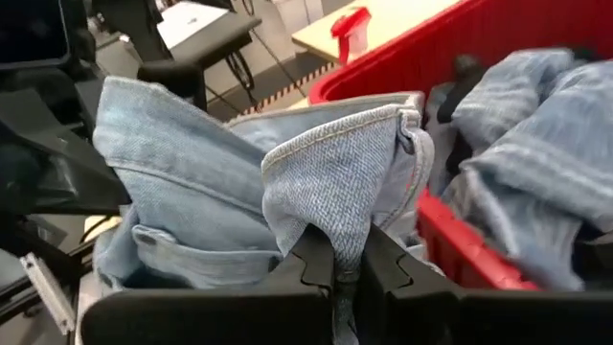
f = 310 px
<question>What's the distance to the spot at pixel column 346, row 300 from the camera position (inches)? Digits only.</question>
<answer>3.4</answer>
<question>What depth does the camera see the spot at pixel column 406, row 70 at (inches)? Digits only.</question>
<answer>19.4</answer>
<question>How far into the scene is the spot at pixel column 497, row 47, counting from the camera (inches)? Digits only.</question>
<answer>19.9</answer>
